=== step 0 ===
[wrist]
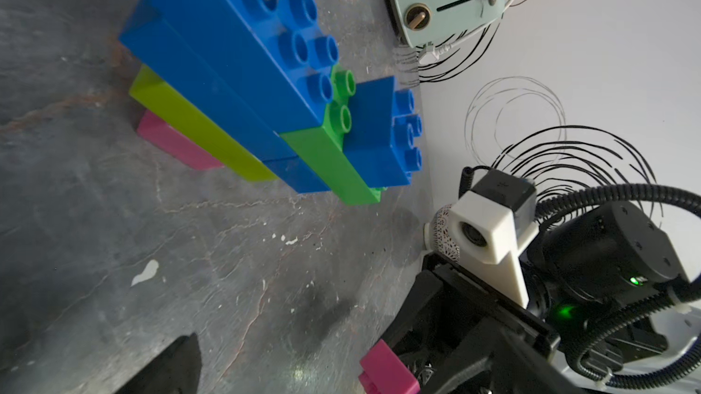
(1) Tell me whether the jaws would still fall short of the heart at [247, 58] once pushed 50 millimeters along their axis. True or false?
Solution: False.
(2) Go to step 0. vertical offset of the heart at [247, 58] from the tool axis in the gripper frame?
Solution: 75 millimeters up.
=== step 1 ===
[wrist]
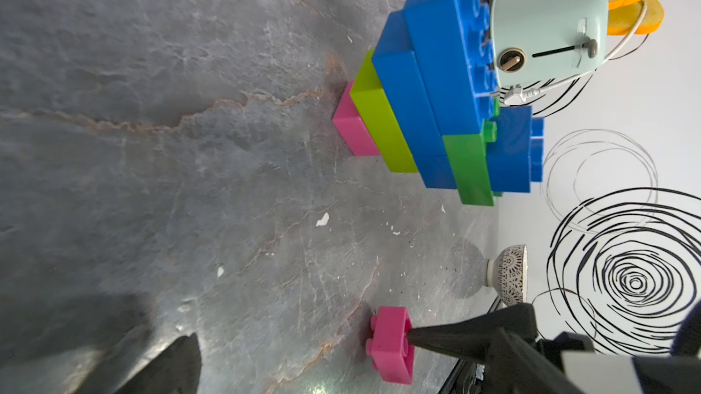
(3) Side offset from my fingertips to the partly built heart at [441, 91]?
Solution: 42 millimeters to the right.
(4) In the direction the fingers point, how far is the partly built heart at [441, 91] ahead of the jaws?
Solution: 72 millimeters.
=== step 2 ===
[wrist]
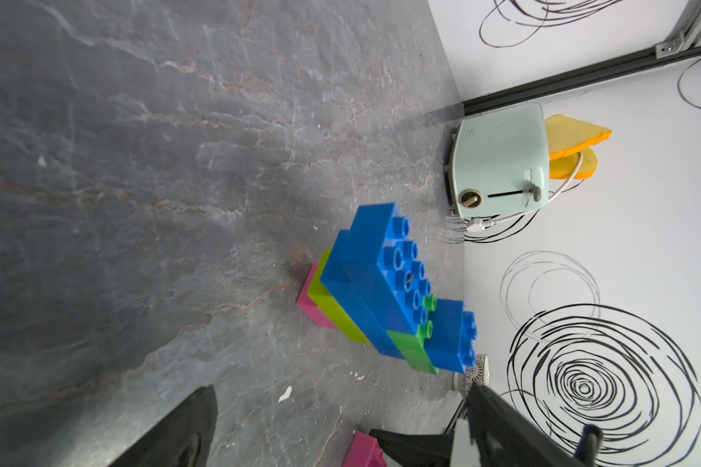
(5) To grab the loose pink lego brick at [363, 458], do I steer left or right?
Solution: Right.
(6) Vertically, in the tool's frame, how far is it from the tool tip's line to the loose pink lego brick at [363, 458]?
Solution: 159 millimeters down.
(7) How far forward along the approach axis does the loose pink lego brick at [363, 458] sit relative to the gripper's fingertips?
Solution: 62 millimeters.
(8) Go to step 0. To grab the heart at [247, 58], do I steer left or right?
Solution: Left.
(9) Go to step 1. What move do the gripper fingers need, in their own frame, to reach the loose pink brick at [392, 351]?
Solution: 30 millimeters to the right; 94 millimeters down; 65 millimeters forward.
